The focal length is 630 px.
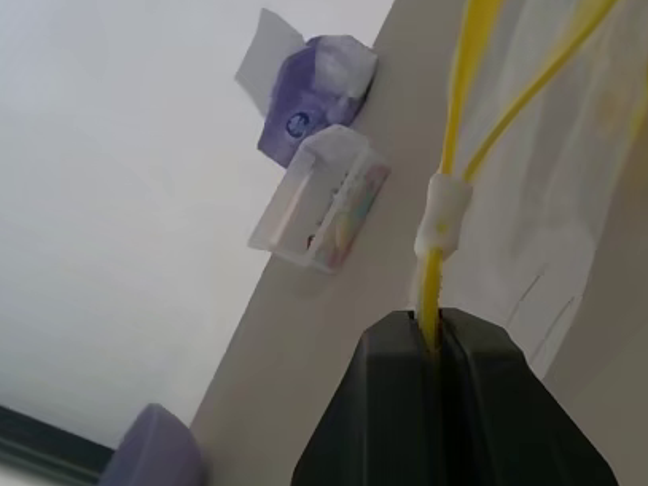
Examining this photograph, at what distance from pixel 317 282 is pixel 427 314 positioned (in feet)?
1.34

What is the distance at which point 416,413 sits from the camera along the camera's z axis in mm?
66

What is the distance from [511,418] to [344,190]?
1.352 feet

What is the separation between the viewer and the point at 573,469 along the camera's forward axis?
62 mm

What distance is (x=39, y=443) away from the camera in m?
0.80

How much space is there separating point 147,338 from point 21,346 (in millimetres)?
151

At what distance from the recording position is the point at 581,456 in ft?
0.21

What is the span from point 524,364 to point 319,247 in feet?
1.30

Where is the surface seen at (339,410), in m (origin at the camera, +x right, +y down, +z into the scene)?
(0.002, 0.019, 0.072)

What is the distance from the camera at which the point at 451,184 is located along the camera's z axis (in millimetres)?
93

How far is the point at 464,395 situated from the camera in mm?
70

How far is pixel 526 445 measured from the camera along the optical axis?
63mm

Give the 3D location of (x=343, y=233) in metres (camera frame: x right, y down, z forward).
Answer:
(0.015, -0.006, 0.472)

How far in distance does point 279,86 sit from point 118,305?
371 millimetres

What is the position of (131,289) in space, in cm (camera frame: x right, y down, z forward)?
(-25.0, 6.2, 85.1)

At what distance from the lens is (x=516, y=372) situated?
72mm

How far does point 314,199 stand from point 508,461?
478 mm

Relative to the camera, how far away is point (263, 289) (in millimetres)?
640
